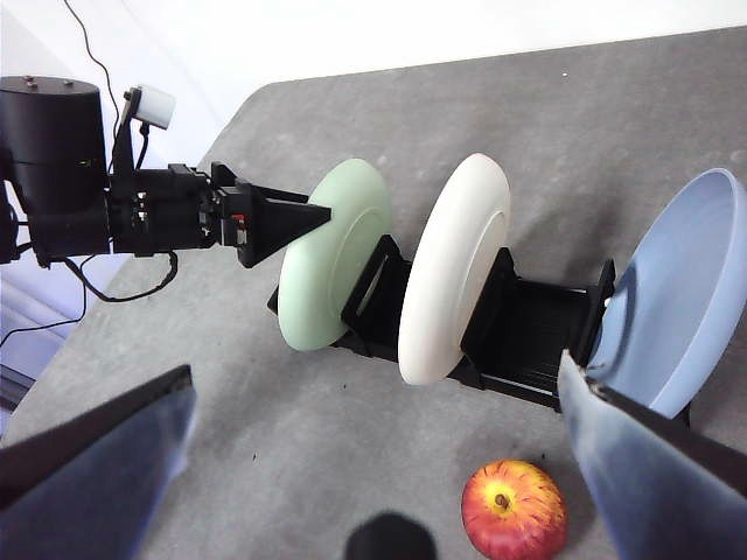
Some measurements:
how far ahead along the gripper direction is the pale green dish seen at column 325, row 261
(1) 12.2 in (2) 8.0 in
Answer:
(1)
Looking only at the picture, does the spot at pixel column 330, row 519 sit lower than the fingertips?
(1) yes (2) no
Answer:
(1)
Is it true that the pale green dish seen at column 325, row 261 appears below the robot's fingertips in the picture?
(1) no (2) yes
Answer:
(1)
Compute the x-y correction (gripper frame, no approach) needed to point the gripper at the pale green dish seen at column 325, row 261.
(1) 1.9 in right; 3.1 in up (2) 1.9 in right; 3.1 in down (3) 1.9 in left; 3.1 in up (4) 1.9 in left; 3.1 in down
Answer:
(4)
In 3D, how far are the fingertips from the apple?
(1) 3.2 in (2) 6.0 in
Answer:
(1)
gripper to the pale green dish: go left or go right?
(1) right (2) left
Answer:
(2)
